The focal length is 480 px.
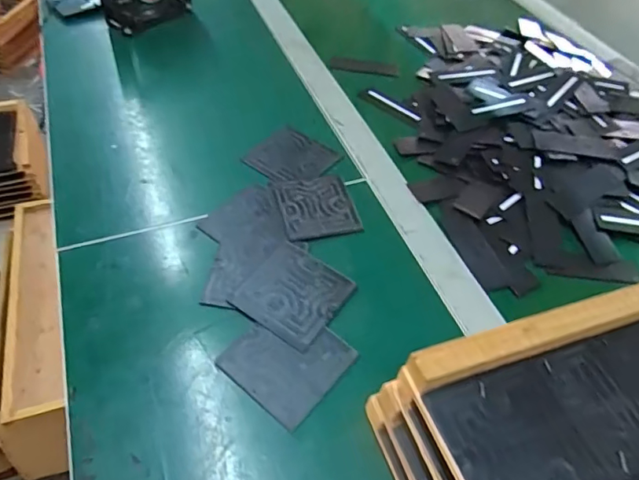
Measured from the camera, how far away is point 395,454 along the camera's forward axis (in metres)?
0.32

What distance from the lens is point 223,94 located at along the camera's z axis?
2.442ft

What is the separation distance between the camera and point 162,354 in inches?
14.52

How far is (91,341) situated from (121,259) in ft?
0.26

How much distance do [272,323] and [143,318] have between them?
0.10 meters

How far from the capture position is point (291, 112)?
2.536 ft

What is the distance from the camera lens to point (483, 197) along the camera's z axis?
505mm

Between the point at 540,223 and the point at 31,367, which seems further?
the point at 31,367

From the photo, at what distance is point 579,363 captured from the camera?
309 mm

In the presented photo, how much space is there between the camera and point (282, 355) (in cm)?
37.3

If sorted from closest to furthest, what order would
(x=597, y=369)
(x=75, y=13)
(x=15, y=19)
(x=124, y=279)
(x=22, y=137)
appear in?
(x=597, y=369), (x=124, y=279), (x=75, y=13), (x=22, y=137), (x=15, y=19)

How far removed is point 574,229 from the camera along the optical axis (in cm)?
48.3

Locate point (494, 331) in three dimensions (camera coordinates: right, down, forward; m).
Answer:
(0.109, 0.057, 0.301)

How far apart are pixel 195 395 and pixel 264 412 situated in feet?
0.17

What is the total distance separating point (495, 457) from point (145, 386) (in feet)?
0.79

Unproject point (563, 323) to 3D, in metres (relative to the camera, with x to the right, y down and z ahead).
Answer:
(0.156, 0.054, 0.310)

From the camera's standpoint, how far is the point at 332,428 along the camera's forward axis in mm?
339

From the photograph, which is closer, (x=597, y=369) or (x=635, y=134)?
(x=597, y=369)

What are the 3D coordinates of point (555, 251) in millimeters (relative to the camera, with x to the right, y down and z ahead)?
(227, 11, 467)

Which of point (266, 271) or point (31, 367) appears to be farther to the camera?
point (31, 367)

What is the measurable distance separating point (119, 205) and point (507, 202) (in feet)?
1.28

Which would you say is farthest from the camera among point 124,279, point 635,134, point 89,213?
point 635,134

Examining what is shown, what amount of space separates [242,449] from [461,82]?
512 mm
